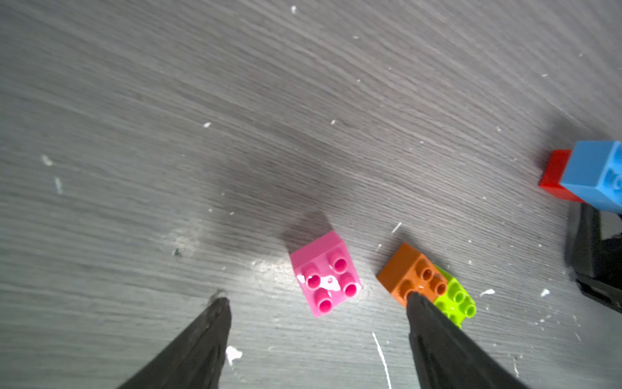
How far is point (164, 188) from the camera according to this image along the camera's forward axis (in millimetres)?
110

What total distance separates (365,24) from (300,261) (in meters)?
0.131

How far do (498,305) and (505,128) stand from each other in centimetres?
14.1

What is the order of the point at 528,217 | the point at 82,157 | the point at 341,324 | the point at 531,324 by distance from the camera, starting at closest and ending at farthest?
the point at 82,157 < the point at 341,324 < the point at 528,217 < the point at 531,324

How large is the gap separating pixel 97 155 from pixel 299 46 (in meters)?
0.109

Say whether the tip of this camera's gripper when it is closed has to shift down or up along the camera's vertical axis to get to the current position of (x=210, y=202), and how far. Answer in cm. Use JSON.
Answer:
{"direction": "up", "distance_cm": 4.3}

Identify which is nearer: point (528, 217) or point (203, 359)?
point (203, 359)

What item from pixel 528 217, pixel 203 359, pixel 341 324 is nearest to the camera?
pixel 203 359

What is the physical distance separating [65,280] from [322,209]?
130mm

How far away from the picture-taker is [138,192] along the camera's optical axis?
0.107 metres

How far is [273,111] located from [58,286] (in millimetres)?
130

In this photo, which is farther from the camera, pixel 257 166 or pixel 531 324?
pixel 531 324

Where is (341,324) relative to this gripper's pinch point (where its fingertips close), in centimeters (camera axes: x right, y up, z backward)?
(1.7, -3.7, -5.3)

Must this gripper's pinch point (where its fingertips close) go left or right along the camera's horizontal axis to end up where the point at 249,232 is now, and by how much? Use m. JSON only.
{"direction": "left", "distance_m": 0.038}

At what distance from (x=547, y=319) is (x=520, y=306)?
46mm

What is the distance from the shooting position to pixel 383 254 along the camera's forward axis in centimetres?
15.0

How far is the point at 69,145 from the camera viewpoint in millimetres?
97

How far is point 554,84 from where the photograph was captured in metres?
0.170

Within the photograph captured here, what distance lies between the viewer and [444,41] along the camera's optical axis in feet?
0.457

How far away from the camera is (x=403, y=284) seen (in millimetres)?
134

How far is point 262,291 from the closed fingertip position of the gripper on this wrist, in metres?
0.048

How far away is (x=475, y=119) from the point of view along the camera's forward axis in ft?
0.506

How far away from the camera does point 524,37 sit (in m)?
0.156

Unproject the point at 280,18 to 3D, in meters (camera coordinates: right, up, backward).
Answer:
(-0.019, 0.082, -0.113)

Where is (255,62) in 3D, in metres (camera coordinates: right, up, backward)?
(-0.031, 0.061, -0.113)

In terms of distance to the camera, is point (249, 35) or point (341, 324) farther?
point (341, 324)

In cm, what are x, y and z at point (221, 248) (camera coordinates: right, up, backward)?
(-5.3, -3.1, -12.1)
